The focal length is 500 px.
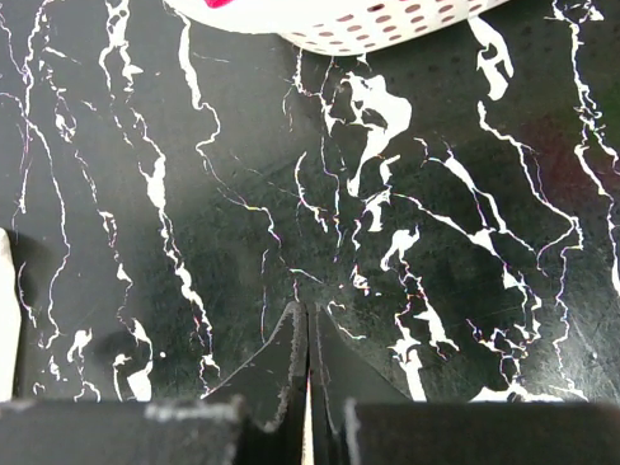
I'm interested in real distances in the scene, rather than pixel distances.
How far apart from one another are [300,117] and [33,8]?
0.204 meters

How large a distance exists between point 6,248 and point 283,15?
24.7 cm

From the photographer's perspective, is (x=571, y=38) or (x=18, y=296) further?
(x=18, y=296)

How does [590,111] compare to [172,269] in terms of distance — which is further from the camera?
[172,269]

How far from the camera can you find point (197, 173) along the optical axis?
264 millimetres

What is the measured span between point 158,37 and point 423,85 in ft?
0.503

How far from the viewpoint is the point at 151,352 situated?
0.864 ft

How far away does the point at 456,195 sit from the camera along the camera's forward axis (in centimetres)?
21.6

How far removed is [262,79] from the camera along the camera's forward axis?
0.255 meters

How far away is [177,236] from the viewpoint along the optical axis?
0.264 metres

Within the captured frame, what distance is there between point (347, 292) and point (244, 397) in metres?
0.151

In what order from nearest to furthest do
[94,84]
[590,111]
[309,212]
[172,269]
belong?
[590,111], [309,212], [172,269], [94,84]

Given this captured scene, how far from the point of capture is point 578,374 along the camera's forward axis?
19.2 cm

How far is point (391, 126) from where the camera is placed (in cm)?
22.9

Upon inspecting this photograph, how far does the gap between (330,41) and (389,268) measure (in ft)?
0.327

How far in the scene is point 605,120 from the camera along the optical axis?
0.198 m

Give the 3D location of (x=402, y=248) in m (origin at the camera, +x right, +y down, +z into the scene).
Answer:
(0.041, 0.007, 0.222)

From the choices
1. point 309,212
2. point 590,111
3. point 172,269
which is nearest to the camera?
point 590,111

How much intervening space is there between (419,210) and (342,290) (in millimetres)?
51

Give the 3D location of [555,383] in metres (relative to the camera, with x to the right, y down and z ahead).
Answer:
(0.098, 0.060, 0.195)

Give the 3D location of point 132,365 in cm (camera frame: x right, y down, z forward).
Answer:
(-9.6, 7.2, 26.7)

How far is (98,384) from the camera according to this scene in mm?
274
